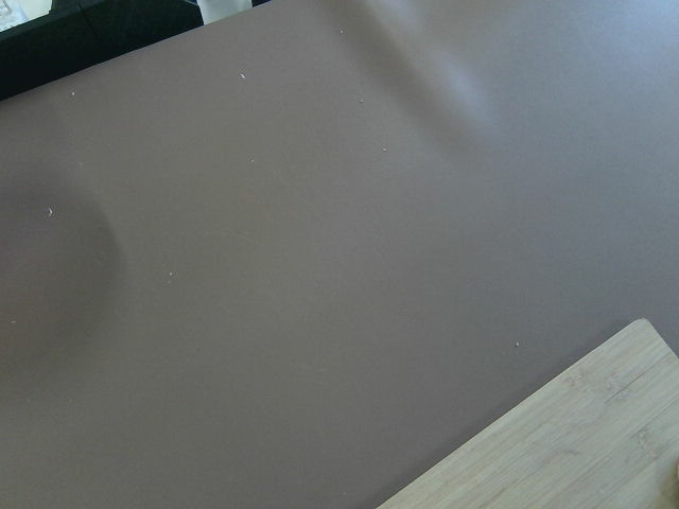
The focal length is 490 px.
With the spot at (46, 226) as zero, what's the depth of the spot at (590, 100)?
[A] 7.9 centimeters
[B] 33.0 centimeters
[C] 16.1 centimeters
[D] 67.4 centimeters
A
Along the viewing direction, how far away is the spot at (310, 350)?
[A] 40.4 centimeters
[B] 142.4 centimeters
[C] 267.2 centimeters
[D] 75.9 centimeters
A
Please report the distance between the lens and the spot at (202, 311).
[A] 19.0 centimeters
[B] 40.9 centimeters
B
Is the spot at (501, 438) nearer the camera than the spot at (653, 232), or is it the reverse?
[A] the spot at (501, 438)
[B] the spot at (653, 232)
A
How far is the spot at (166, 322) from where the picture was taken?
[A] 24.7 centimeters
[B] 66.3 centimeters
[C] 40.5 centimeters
C
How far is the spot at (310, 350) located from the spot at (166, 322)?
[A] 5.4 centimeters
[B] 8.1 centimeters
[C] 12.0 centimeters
C
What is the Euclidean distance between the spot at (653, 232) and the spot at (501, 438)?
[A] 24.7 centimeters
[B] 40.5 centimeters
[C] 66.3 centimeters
A
